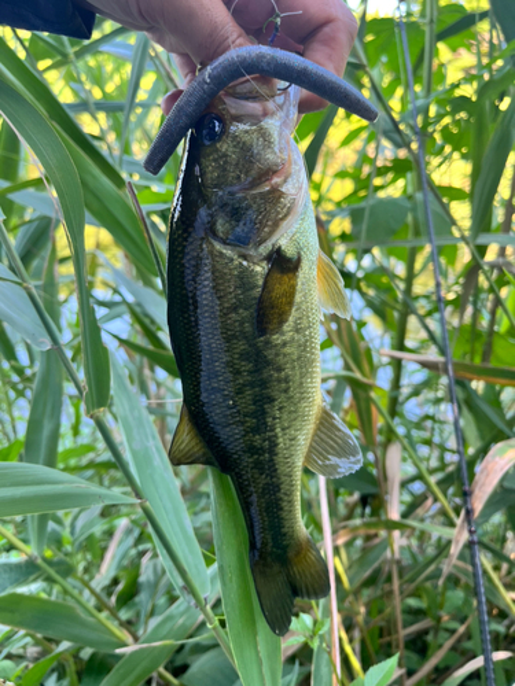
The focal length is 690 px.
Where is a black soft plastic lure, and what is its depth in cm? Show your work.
Position in the image: (249, 67)
Edges: (166, 117), (331, 73)
Size in pixels = sqrt((331 - 166)^2 + (117 - 73)^2) = 171 px
Physical size: about 7.6 cm
Depth = focal length * physical size / size in pixels = 690 * 7.6 / 171 = 30.7 cm
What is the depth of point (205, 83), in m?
0.31
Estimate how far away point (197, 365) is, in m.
0.37
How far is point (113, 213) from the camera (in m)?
0.42
